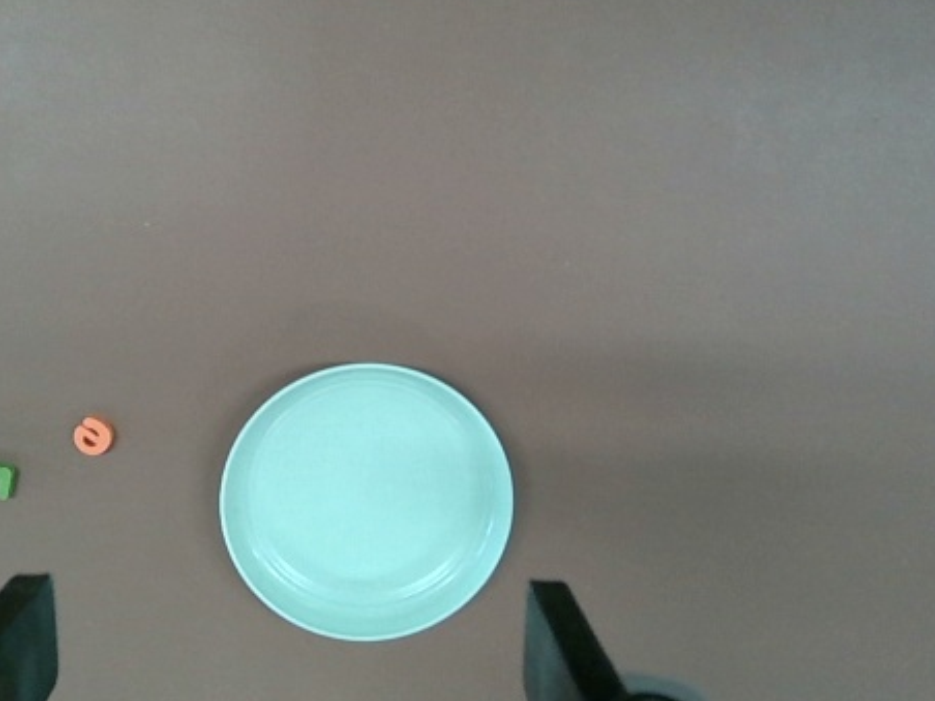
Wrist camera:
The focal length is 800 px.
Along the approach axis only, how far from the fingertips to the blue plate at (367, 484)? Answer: Around 39 cm forward.
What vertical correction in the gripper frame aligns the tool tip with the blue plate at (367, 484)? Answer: Go 11 cm down.
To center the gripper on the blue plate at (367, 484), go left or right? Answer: For the blue plate at (367, 484), it's right.
